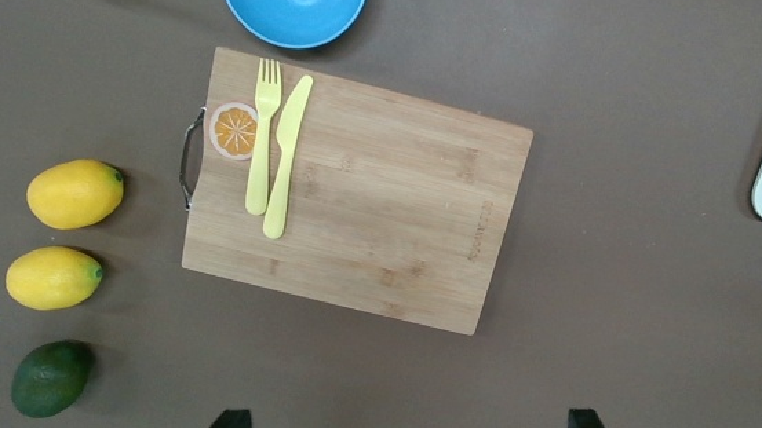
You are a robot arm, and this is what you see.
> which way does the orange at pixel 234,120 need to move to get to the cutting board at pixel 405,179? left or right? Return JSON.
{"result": "right"}
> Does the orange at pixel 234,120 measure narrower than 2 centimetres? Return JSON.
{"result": false}
